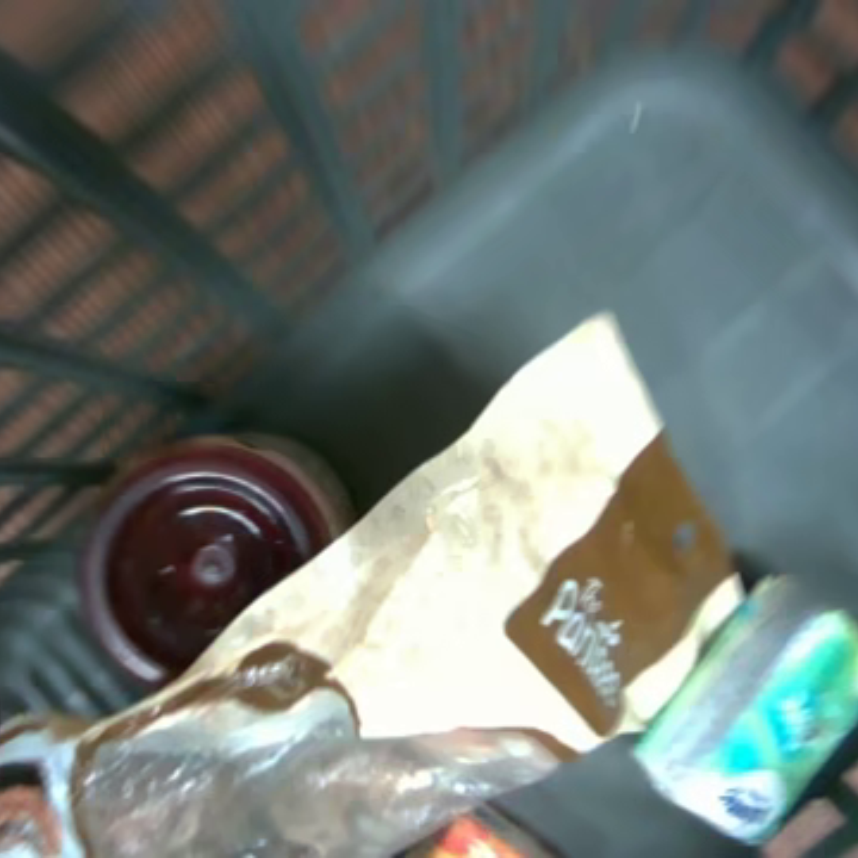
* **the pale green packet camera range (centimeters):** 23.1
